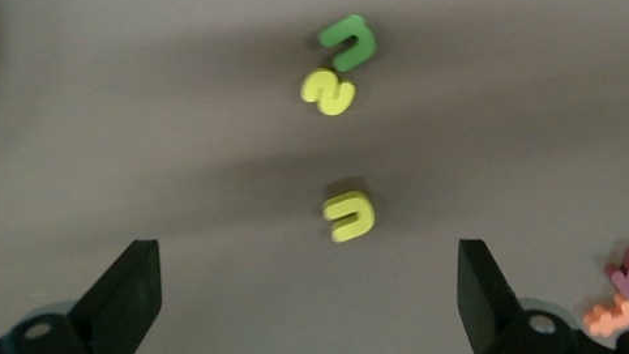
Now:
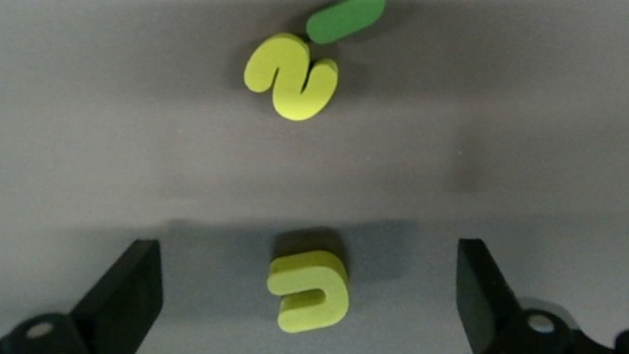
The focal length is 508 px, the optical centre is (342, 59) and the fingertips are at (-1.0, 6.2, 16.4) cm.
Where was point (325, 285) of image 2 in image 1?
[359, 209]
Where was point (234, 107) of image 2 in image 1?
[296, 112]
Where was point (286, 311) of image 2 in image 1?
[337, 227]
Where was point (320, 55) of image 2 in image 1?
[344, 77]
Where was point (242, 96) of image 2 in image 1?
[299, 103]
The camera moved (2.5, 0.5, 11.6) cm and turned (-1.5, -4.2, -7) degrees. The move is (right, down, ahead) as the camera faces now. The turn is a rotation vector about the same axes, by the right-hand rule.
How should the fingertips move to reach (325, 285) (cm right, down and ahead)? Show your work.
Same point in image 1: (359, 209)
Lens distortion: small
With the camera's turn undone = (359, 209) rotated by (1.5, 4.2, 7) degrees = (378, 198)
Parallax in y = 198 − 285 = -87 px
Pixels from centre = 198 − 59 = 139 px
Depth = (focal length × move down − pixels from centre × move ahead) ÷ parallax = (508 × 0.5 − 139 × 11.6) ÷ (-87) = (254 − 1612.4) ÷ (-87) = -1358.4 ÷ (-87) = 15.6 cm
Right of the camera = (x − centre x) × depth ÷ focal length = (325 − 342) × 15.6 ÷ 508 = -0.5 cm
Down from the camera = (y − centre y) × depth ÷ focal length = (285 − 59) × 15.6 ÷ 508 = 6.9 cm
Offset = (right, down, depth) − fingertips = (-0.5, 6.9, 15.6) − (-1.0, 6.2, 16.4) = (0.5, 0.7, -0.8) cm
Between the fingers? yes
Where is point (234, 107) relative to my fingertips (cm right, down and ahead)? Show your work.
Same point in image 1: (296, 112)
Lens distortion: small
With the camera's turn undone = (296, 112) rotated by (1.5, 4.2, 7) degrees = (328, 95)
Parallax in x = 328 − 234 = 94 px
Pixels from centre = 328 − 342 = -14 px
Depth = (focal length × move right − pixels from centre × move ahead) ÷ parallax = (508 × 2.5 − (-14) × 11.6) ÷ 94 = (1270 − (-162.4)) ÷ 94 = 1432.4 ÷ 94 = 15.2 cm
Right of the camera = (x − centre x) × depth ÷ focal length = (234 − 342) × 15.2 ÷ 508 = -3.2 cm
Down from the camera = (y − centre y) × depth ÷ focal length = (107 − 59) × 15.2 ÷ 508 = 1.4 cm
Offset = (right, down, depth) − fingertips = (-3.2, 1.4, 15.2) − (-1.0, 6.2, 16.4) = (-2.2, -4.8, -1.2) cm
Between the fingers? no
